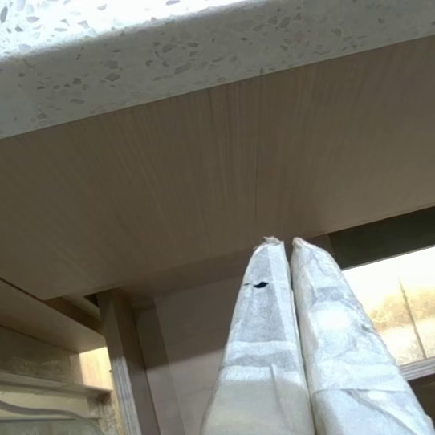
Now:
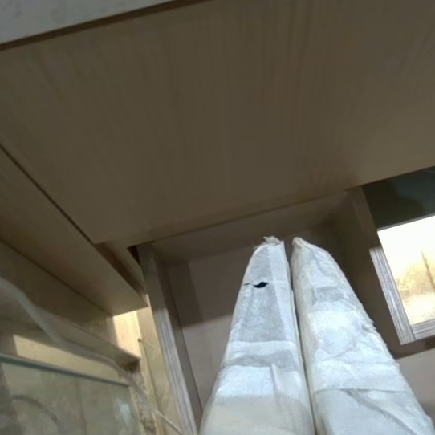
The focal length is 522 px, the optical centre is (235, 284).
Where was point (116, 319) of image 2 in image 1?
[83, 356]
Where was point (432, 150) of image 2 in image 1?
[390, 204]
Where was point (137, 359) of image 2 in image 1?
[108, 392]
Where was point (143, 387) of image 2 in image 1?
[113, 420]
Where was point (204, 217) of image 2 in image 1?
[156, 271]
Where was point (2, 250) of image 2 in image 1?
out of view
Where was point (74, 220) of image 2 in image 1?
[15, 283]
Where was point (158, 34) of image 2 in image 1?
[62, 133]
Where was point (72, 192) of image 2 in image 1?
[6, 261]
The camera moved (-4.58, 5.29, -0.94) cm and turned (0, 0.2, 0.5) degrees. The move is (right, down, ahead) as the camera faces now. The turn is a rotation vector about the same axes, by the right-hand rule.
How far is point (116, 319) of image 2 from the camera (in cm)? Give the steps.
In image 1: (83, 356)
Lens distortion: small
Without the rotation = (83, 356) rotated by (0, -0.2, -0.5) degrees = (82, 357)
Shift in y = 357 - 319 = 38 px
Pixels from centre = 357 - 284 = 73 px
Depth = (focal length × move down - pixels from centre × move ahead) / shift = (522 × 5.29 - 73 × (-0.94)) / 38 = (2761.38 - (-68.62)) / 38 = 2830 / 38 = 74.5 cm
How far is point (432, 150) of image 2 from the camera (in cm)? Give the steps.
In image 1: (390, 204)
Lens distortion: small
Without the rotation = (390, 204) rotated by (0, -0.2, -0.5) degrees = (387, 203)
Shift in y = 203 - 150 = 53 px
Pixels from centre = 203 - 284 = -81 px
Depth = (focal length × move down - pixels from centre × move ahead) / shift = (522 × 5.29 - (-81) × (-0.94)) / 53 = (2761.38 - 76.14) / 53 = 2685.24 / 53 = 50.7 cm
